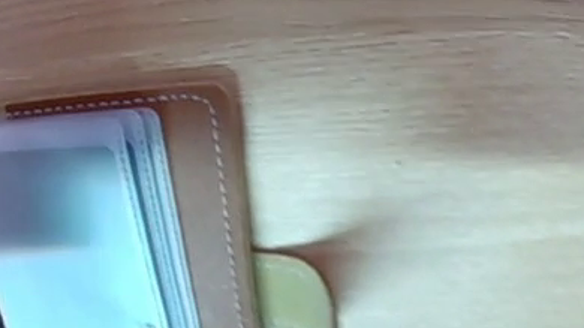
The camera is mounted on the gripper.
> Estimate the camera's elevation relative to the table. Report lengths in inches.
The camera is at 5.0 inches.
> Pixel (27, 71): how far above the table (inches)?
It's 0.0 inches up.
